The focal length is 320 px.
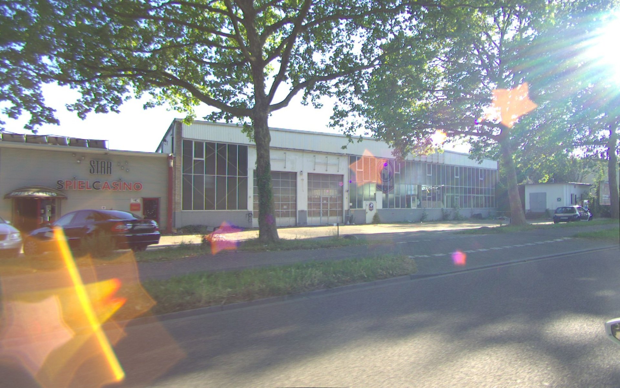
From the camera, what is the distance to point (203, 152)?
76.9ft

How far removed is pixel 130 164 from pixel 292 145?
1222cm

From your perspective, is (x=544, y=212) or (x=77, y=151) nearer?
(x=77, y=151)

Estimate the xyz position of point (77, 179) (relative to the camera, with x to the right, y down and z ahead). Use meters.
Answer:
(-14.35, -0.99, 19.39)

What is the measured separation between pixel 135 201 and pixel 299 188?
41.2 ft

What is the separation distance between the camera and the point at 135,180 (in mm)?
21012

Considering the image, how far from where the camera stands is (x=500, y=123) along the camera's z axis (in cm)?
1813

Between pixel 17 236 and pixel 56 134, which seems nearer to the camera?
pixel 17 236

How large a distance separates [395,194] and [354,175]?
18.7 ft

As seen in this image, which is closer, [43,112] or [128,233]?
[128,233]

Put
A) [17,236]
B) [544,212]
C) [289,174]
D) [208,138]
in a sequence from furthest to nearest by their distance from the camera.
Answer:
1. [544,212]
2. [289,174]
3. [208,138]
4. [17,236]

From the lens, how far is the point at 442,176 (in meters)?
37.4

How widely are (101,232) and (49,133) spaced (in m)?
15.3

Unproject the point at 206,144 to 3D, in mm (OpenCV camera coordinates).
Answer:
(-7881, -3725, 23697)

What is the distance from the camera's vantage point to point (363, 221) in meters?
30.3

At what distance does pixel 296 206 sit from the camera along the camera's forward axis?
27554mm

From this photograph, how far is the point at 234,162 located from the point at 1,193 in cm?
1341

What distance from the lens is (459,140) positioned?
26273 mm

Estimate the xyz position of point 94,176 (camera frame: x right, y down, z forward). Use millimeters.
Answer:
(-13665, -1189, 19951)

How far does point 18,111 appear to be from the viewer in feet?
31.9

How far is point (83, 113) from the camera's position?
1112 cm

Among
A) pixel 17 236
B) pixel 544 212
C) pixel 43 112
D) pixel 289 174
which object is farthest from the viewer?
pixel 544 212

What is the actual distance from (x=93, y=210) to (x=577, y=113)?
3261 centimetres
